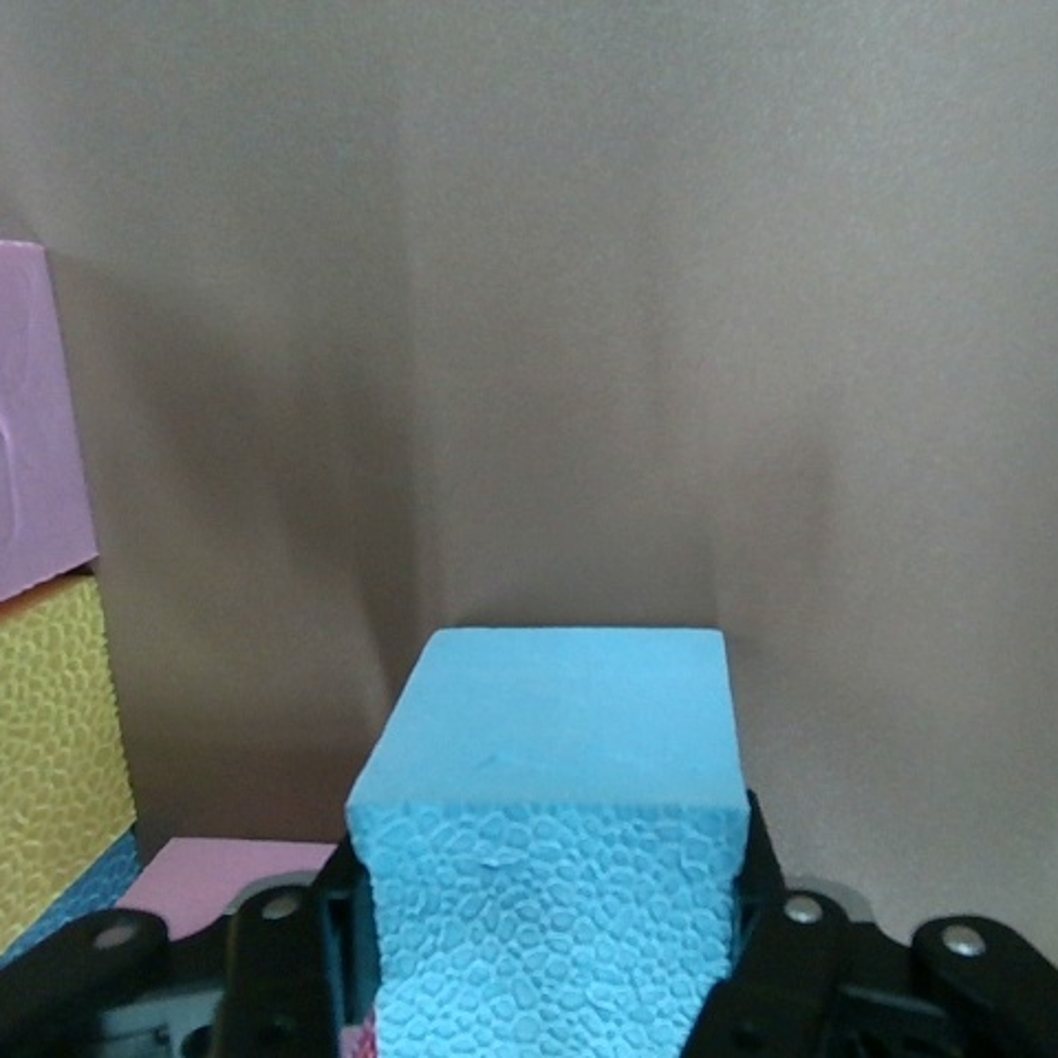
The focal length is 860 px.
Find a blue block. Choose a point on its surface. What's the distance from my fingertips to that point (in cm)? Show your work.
Where the fingertips would meet: at (563, 861), depth ≈ 16.4 cm
Blue block: at (549, 803), depth ≈ 11.9 cm
Ahead = object depth - fingertip depth = 11.9 - 16.4 = -4.5 cm
Right of the fingertips ≈ 0.1 cm
Down from the fingertips ≈ -2.5 cm
Distance = √(ahead² + right² + down²) = √((-4.5)² + 0.1² + (-2.5)²) = 5.1 cm
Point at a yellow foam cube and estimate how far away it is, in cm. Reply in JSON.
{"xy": [16, 761], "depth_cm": 16.0}
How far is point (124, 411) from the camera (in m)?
0.171
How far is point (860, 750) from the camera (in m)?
0.183
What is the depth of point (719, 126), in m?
0.151
